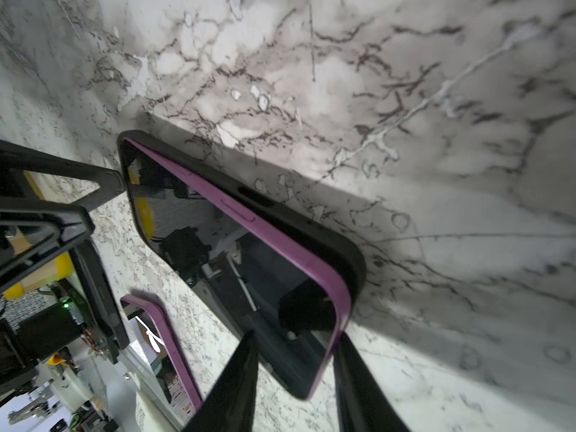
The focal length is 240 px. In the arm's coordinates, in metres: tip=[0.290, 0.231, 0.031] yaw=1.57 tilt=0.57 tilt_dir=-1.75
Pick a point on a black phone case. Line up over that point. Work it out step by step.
Black phone case: at (295, 216)
Going straight down, the gripper lands at: (293, 346)
Error right in the picture ≈ -0.010 m
Error up in the picture ≈ 0.043 m
Picture right, in the arm's axes = (cos(yaw), sin(yaw)) = (cos(1.57), sin(1.57)) = (0.001, 1.000)
Picture up, in the arm's axes = (-sin(yaw), cos(yaw)) = (-1.000, 0.001)
Move = error right * picture right + error up * picture up = -0.010 * (0.001, 1.000) + 0.043 * (-1.000, 0.001) = (-0.043, -0.010) m
Target = tip + move = (0.290, 0.231) + (-0.043, -0.010) = (0.247, 0.221) m
Length of the move = sqrt((-0.043)^2 + (-0.010)^2) = 0.044 m
Lined up already (within 0.02 m)? 0.044 >= 0.02, so no
